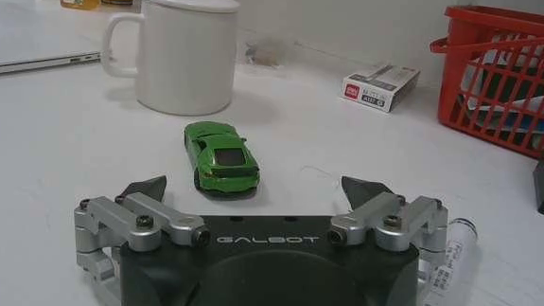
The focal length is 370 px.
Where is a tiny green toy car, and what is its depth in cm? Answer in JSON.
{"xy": [225, 169], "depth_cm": 21.4}
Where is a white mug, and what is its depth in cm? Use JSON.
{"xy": [183, 72], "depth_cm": 30.7}
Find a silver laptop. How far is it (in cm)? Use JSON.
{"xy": [0, 36], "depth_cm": 43.5}
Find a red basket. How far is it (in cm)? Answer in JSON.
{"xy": [492, 86], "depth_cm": 33.8}
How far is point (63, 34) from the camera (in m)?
0.472
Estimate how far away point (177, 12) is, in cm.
29.1
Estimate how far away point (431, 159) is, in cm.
30.6
